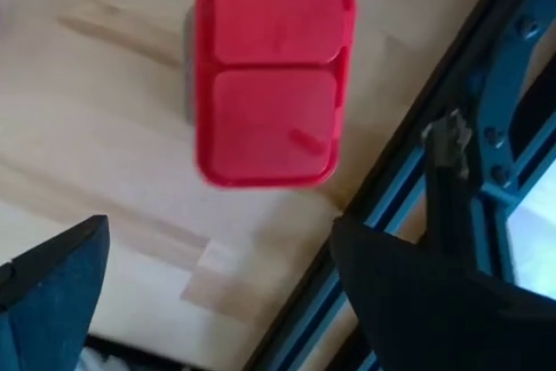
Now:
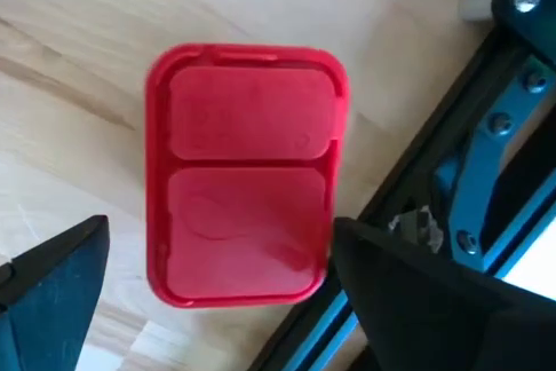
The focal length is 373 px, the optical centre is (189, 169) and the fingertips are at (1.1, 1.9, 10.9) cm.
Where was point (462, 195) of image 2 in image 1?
[490, 94]
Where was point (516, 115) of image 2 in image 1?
[541, 15]
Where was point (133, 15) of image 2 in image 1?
out of view
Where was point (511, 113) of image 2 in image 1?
[537, 14]
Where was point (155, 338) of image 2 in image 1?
[217, 255]
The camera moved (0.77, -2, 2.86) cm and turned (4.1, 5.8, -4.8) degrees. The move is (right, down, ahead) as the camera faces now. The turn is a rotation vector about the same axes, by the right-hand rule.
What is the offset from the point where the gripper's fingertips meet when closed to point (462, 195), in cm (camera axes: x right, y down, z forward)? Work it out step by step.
In image 1: (490, 94)
Lens distortion: small
Corrected for the turn = (490, 94) rotated by (-4.1, -5.8, 4.8) degrees = (434, 148)
Parallax in y = 148 - 195 = -47 px
Pixels from centre = 148 - 169 = -21 px
Depth = (focal length × move down - pixels from centre × move ahead) / parallax = (373 × (-2) - (-21) × 2.86) / (-47) = (-746 - (-60.06)) / (-47) = -685.94 / (-47) = 14.6 cm
Right of the camera = (x - centre x) × depth / focal length = (462 - 189) × 14.6 / 373 = 10.7 cm
Down from the camera = (y - centre y) × depth / focal length = (195 - 169) × 14.6 / 373 = 1.0 cm
Offset = (right, down, depth) - fingertips = (10.7, 1.0, 14.6) - (1.1, 1.9, 10.9) = (9.6, -0.9, 3.7) cm
Between the fingers? no
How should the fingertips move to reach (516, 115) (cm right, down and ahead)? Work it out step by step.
In image 1: (541, 15)
Lens distortion: small
Corrected for the turn = (541, 15) rotated by (-4.1, -5.8, 4.8) degrees = (478, 82)
Parallax in x = 478 - 516 = -38 px
Pixels from centre = 478 - 189 = 289 px
Depth = (focal length × move right - pixels from centre × move ahead) / parallax = (373 × 0.77 - 289 × 2.86) / (-38) = (287.21 - 826.54) / (-38) = -539.33 / (-38) = 14.2 cm
Right of the camera ≈ 12.6 cm
Down from the camera ≈ -2.1 cm
Offset = (right, down, depth) - fingertips = (12.6, -2.1, 14.2) - (1.1, 1.9, 10.9) = (11.5, -4.0, 3.3) cm
Between the fingers? no
